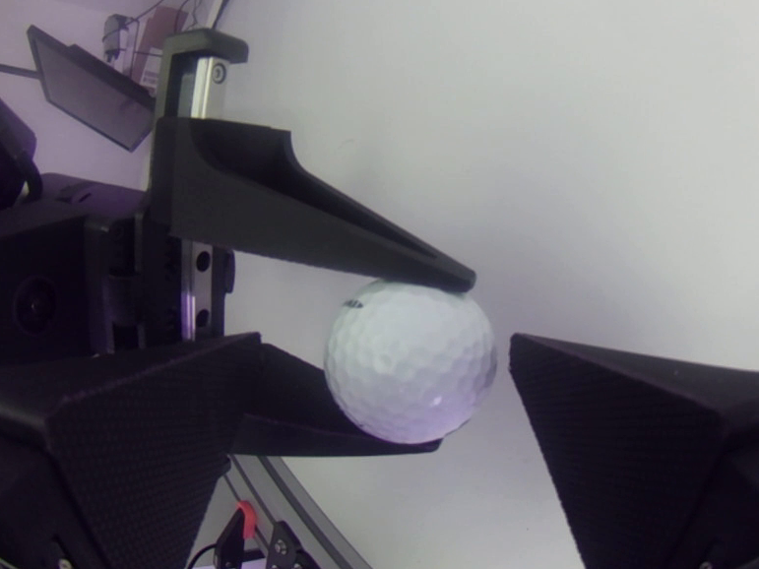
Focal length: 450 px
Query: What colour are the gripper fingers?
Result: The gripper fingers are black.
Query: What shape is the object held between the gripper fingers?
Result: It is round, like a sphere.
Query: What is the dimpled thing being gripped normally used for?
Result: It is normally used for playing golf.
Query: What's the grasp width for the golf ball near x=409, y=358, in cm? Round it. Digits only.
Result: 4
